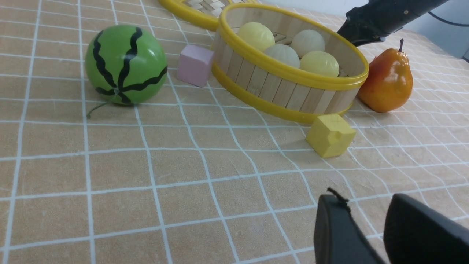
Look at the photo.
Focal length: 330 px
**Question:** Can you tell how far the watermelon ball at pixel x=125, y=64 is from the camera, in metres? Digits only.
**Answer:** 0.285

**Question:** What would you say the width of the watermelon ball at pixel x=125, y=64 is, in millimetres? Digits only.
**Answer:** 72

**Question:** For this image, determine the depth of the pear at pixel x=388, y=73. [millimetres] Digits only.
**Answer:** 469

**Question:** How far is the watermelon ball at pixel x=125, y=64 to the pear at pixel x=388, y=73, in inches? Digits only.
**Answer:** 14.2

